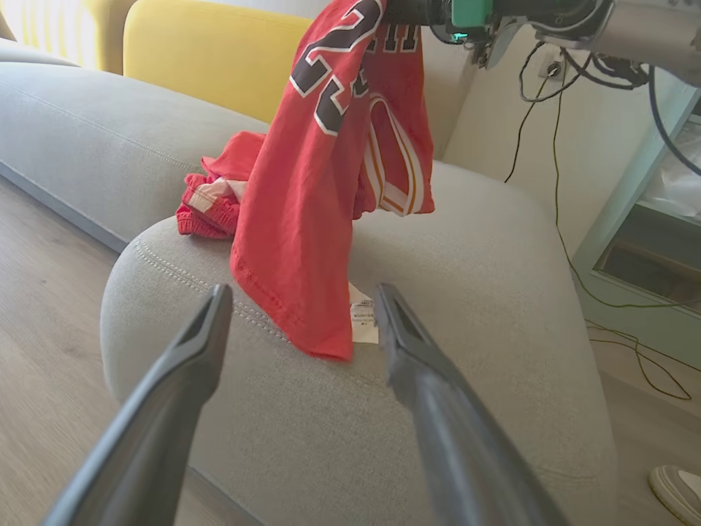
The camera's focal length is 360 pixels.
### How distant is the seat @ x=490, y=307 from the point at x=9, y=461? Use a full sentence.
A straight line from the point at x=9, y=461 to the seat @ x=490, y=307 would be 674 millimeters long.

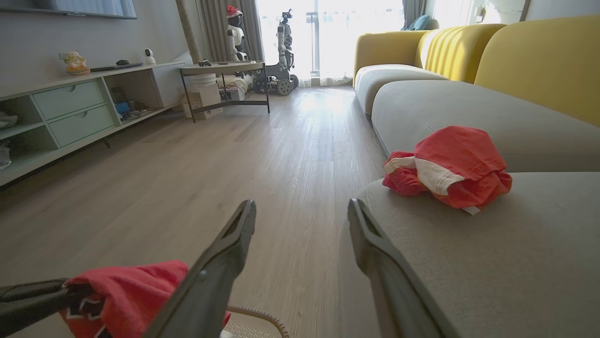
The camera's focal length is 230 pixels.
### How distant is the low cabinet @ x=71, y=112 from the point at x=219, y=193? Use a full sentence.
A straight line from the point at x=219, y=193 to the low cabinet @ x=71, y=112 would be 1114 millimeters long.

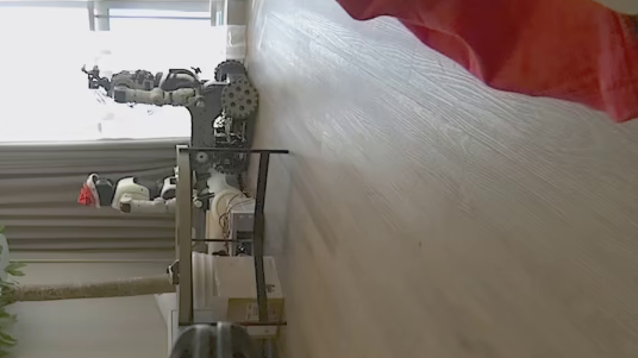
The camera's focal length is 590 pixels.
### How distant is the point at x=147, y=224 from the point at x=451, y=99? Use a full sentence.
A straight line from the point at x=451, y=99 to the point at x=147, y=224 would be 3321 millimeters long.

